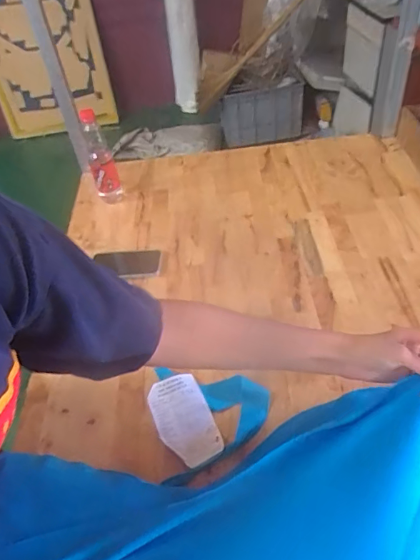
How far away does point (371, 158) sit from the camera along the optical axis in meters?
1.09

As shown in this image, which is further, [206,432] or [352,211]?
[352,211]

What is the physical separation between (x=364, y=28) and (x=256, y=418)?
2.19 meters

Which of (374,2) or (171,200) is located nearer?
(171,200)

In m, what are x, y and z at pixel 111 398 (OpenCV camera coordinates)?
(-0.153, 0.184, 0.706)

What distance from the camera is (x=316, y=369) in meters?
0.56

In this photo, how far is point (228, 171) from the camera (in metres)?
1.13

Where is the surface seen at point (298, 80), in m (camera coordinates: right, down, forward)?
(0.517, -1.171, 2.670)

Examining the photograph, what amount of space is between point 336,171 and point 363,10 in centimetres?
147.2

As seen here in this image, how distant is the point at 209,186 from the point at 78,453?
0.66m

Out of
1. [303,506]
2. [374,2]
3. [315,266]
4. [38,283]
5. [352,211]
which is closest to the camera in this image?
[38,283]

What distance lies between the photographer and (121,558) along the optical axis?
1.587ft

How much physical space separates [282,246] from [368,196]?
0.775 ft

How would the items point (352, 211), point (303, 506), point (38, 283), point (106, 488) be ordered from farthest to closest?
1. point (352, 211)
2. point (106, 488)
3. point (303, 506)
4. point (38, 283)

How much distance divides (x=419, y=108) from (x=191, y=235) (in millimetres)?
1601

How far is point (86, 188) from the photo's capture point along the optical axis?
1.21m

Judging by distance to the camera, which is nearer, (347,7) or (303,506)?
(303,506)

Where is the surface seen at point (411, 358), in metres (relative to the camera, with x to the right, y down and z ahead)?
(0.243, 0.095, 0.547)

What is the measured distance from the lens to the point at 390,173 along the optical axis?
3.398 ft

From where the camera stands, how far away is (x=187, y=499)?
51.3 centimetres

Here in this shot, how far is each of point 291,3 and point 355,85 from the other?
0.57 m

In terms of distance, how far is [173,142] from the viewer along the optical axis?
9.203ft

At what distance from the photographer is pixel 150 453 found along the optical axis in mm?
633
